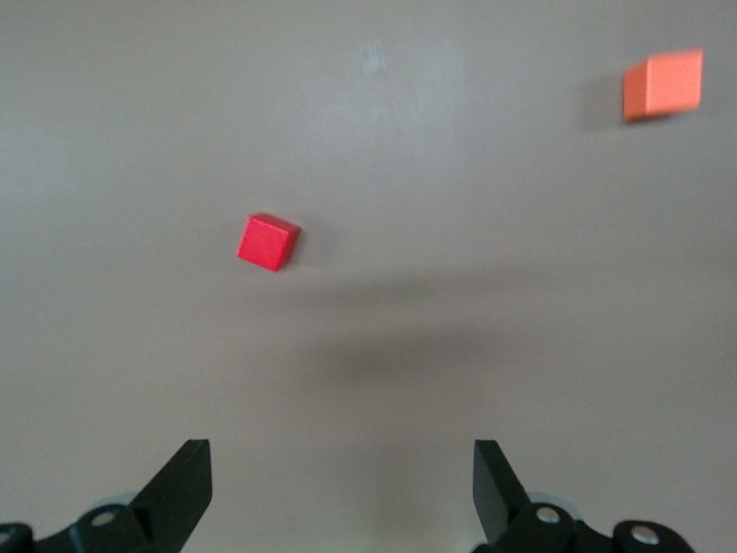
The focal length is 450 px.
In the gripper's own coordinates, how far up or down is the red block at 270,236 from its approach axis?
up 0.082 m

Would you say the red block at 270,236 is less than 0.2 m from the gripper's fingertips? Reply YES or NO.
NO

